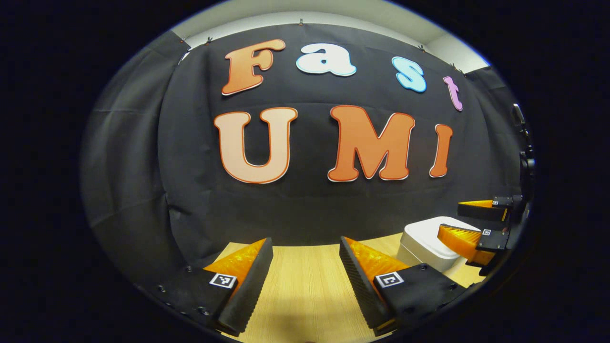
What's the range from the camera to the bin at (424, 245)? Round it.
The camera is 9 in from the bin at (424, 245).
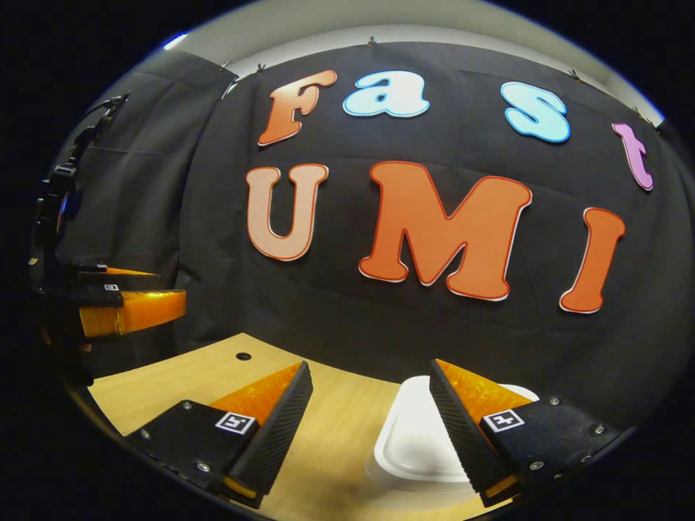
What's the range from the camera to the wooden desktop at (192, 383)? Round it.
The camera is 17 in from the wooden desktop at (192, 383).
